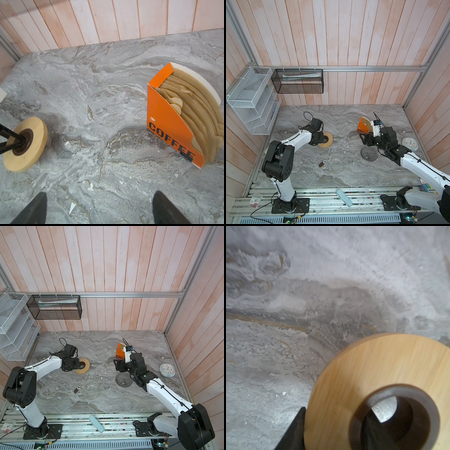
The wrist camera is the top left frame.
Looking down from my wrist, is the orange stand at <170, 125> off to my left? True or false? False
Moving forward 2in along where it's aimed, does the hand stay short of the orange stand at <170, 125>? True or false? True
